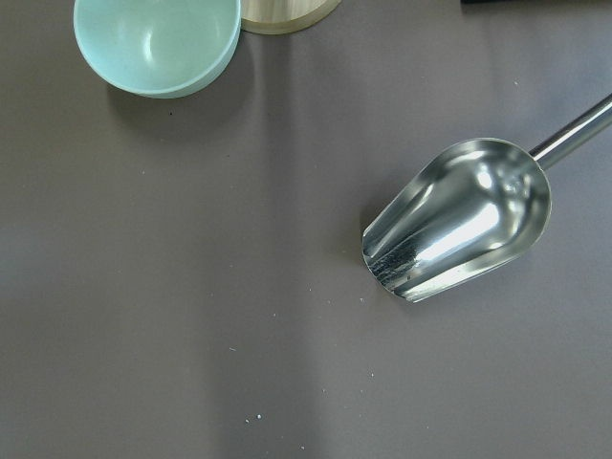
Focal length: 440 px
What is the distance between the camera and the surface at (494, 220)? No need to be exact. approximately 34 centimeters
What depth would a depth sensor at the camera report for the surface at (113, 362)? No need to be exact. approximately 39 centimeters
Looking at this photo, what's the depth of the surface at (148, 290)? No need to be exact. approximately 39 centimeters
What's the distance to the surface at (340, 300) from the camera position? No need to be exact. approximately 38 centimeters
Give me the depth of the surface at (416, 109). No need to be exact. approximately 38 centimeters
